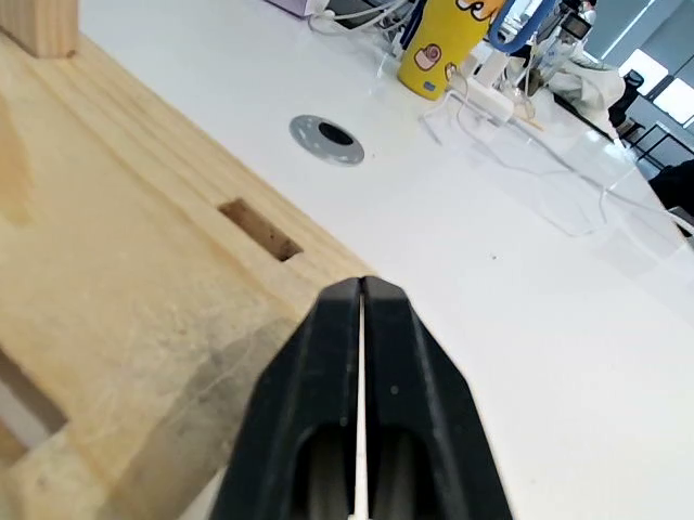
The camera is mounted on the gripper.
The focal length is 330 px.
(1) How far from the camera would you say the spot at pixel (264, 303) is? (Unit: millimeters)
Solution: 115
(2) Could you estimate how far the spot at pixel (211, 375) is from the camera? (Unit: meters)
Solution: 0.095
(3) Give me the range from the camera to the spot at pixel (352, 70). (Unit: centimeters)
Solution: 37.9
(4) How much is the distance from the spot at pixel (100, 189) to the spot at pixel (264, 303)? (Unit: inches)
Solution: 2.8
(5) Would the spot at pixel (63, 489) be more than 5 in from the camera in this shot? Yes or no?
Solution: No.
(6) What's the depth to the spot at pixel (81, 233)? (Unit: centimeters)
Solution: 10.3
